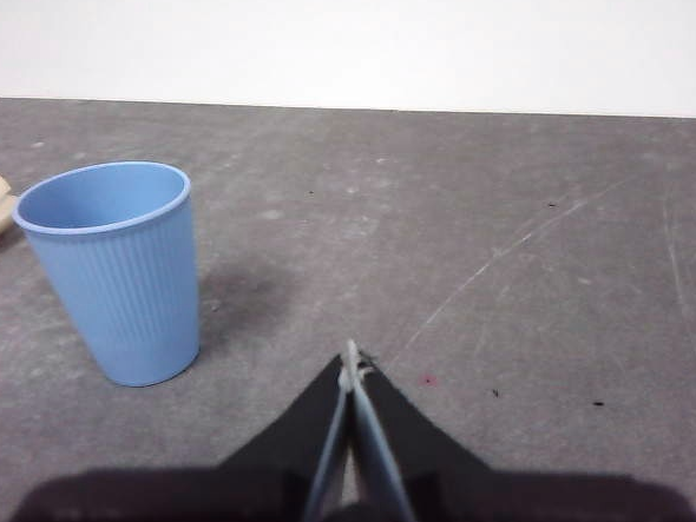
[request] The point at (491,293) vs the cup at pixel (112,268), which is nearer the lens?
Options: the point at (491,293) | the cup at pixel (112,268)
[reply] the cup at pixel (112,268)
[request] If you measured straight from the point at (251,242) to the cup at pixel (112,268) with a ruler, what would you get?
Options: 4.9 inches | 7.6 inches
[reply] 7.6 inches
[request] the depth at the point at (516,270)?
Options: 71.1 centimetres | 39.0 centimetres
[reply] 39.0 centimetres
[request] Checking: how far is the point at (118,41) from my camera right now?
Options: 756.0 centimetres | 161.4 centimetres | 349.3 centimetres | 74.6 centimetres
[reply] 74.6 centimetres
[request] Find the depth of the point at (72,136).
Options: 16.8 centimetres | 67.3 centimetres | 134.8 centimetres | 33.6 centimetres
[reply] 67.3 centimetres
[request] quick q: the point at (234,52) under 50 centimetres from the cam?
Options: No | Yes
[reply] No
